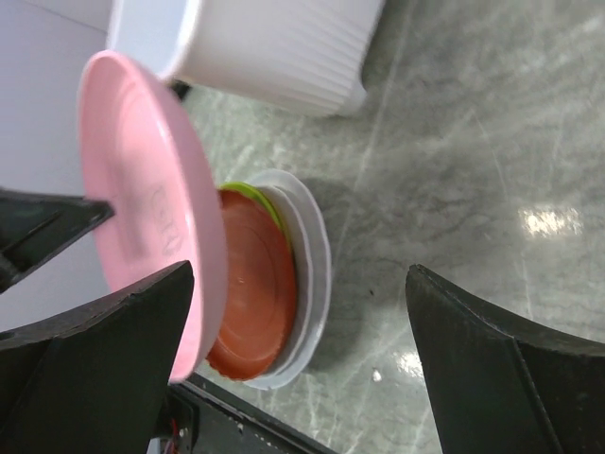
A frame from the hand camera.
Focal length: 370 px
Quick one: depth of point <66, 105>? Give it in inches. About 31.0 inches
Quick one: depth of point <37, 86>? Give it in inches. About 29.9 inches
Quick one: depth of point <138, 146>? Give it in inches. About 9.9 inches
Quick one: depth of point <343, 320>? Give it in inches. About 12.7 inches
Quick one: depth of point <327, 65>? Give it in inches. About 11.2 inches
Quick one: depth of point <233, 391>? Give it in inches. About 18.0 inches
